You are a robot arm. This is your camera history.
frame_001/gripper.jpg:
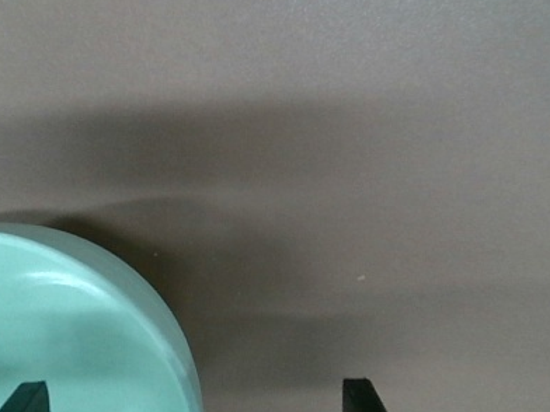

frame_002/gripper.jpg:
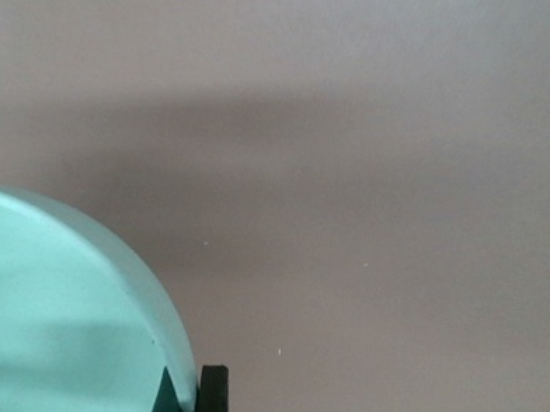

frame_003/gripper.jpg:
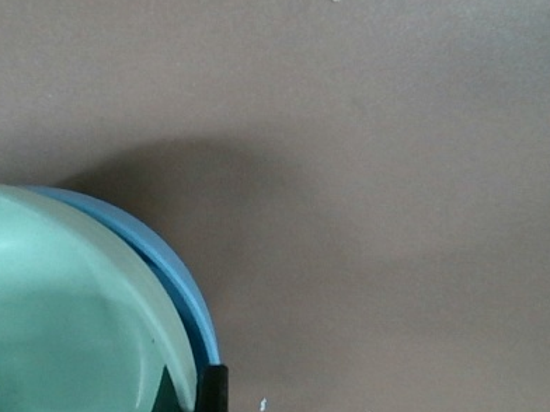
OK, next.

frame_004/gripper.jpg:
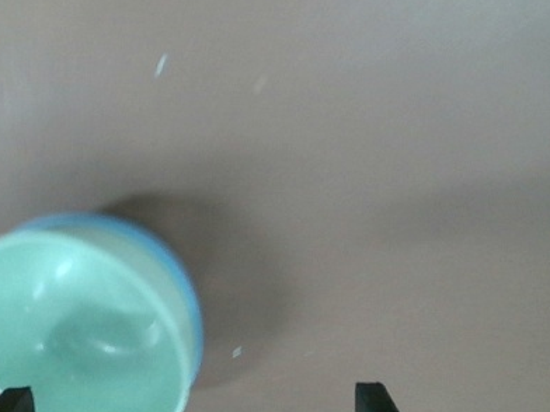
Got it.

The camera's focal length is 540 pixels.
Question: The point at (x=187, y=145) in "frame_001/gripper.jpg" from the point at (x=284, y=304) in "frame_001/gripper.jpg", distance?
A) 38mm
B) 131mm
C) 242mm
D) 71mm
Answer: D

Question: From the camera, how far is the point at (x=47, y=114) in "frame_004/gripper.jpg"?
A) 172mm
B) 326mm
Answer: B

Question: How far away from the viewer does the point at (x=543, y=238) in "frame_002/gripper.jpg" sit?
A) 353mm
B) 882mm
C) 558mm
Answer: A

